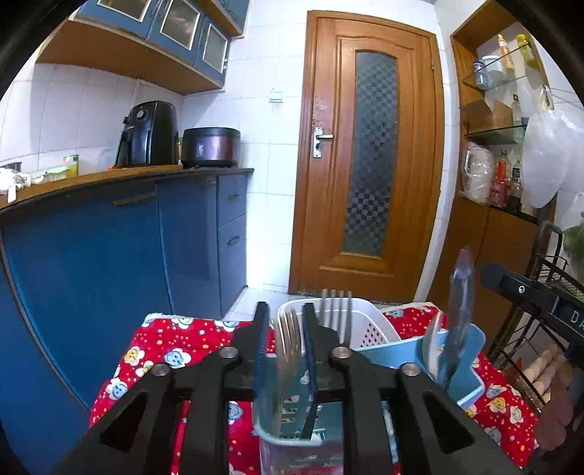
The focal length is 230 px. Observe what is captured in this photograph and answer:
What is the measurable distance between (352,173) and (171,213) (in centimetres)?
96.8

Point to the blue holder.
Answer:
(468, 370)

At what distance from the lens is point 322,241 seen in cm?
134.3

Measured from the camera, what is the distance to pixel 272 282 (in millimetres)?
1504

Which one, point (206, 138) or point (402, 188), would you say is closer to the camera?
point (206, 138)

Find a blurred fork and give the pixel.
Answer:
[288, 340]

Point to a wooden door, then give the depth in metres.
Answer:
[369,164], 1.153 metres

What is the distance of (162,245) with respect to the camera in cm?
60.8

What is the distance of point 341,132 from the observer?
3.641ft

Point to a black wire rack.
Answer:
[554,272]

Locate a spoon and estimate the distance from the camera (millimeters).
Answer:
[433, 344], 118 millimeters

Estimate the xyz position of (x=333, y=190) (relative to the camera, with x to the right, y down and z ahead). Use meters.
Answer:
(0.260, -0.342, 1.231)

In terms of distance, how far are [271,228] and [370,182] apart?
0.650 meters

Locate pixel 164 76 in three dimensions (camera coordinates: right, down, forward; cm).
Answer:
(-63.6, -89.7, 76.6)

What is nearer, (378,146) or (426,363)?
(426,363)

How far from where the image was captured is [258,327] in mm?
96

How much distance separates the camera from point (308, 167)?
120.7 centimetres

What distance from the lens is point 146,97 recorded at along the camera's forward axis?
0.825 metres

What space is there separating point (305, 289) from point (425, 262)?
0.812 meters

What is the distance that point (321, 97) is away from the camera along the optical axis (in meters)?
1.052

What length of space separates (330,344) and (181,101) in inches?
64.34

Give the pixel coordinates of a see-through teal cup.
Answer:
[292,431]
